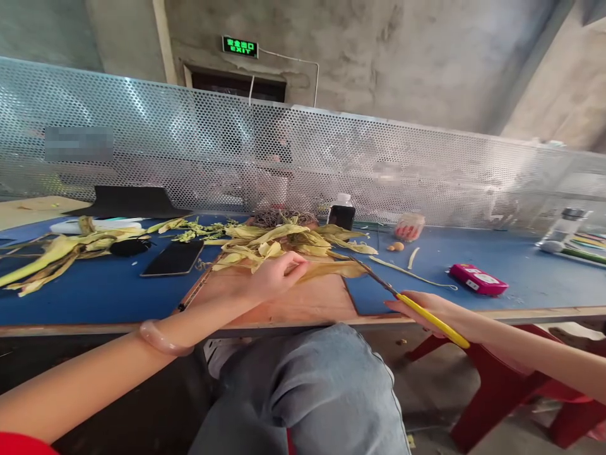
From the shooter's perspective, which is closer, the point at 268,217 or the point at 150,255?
the point at 150,255

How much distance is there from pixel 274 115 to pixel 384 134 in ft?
1.241

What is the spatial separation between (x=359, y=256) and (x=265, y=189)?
49.4cm

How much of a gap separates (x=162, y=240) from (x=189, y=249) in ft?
0.290

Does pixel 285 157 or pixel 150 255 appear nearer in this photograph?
pixel 150 255

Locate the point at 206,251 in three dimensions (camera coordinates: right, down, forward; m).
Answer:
(-0.223, 0.076, 0.493)

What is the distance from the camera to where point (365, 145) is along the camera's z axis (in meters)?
0.706

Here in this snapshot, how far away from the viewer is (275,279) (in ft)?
0.969

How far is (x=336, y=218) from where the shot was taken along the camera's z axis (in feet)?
4.118

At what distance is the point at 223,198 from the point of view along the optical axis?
2.646 feet

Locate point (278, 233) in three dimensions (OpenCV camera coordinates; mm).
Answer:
(-61, 20, 531)

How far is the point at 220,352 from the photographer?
1.599 feet

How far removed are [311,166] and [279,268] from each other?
59.6 cm

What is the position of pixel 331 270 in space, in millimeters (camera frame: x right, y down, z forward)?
(47, 92, 316)

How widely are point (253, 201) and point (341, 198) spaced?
0.370m

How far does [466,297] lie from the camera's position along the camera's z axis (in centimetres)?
37.0

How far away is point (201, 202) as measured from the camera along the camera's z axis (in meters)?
0.805

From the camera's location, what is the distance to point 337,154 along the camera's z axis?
729 millimetres

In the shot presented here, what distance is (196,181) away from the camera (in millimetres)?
767

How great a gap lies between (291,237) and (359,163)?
18.07 inches
